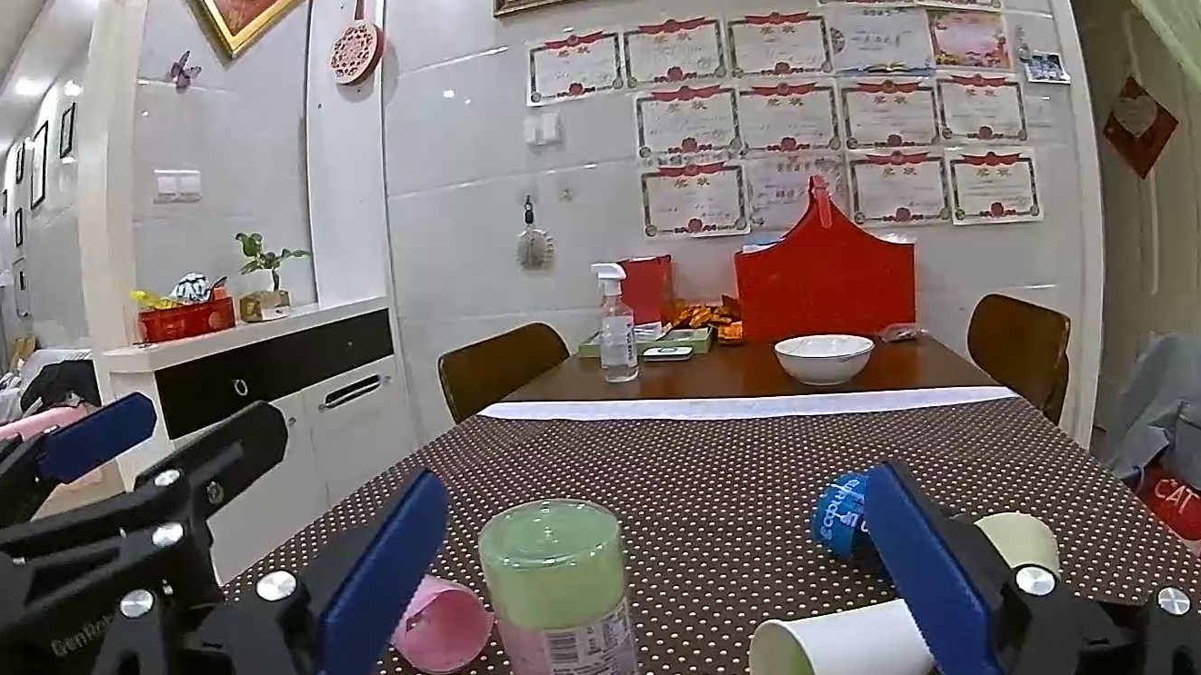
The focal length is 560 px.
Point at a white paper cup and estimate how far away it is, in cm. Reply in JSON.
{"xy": [826, 669], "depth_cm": 21.6}
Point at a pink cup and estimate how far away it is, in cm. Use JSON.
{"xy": [443, 632], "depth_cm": 32.3}
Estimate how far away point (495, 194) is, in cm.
157.9
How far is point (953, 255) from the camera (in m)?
1.36
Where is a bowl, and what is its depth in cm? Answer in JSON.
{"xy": [812, 357], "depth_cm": 87.6}
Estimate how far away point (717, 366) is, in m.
1.09
